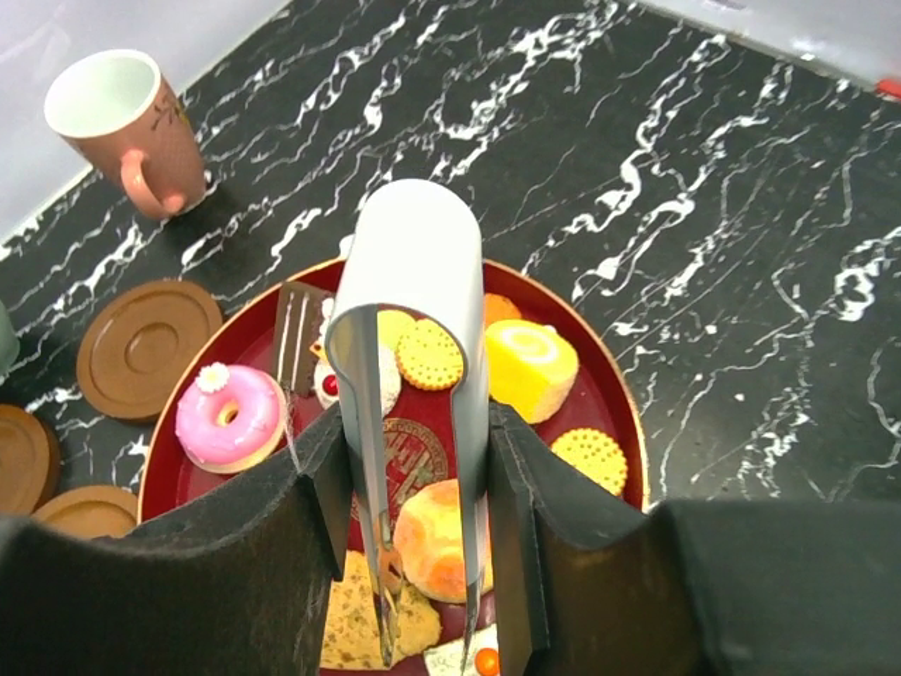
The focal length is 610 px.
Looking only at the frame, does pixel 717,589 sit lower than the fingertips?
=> yes
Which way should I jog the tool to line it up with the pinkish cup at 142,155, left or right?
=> left
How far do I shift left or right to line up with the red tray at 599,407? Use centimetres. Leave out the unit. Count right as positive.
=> 10.0
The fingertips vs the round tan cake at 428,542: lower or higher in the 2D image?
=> higher
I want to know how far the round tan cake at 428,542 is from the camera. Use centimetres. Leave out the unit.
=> 32.3
